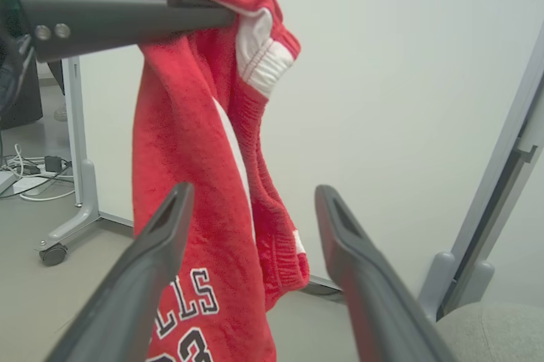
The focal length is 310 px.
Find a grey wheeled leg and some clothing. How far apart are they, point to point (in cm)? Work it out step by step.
Grey wheeled leg: at (53, 250), depth ≈ 82.2 cm
Clothing: at (215, 70), depth ≈ 13.6 cm
Difference in the image plane ≈ 58.4 cm
Depth difference = 82.2 − 13.6 = 68.6 cm
Straight-line distance = √(difference in the image plane² + depth difference²) = √(58.4² + 68.6²) = 90.1 cm
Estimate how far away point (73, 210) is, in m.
1.089
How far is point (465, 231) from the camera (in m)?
0.648
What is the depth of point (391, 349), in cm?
5.7
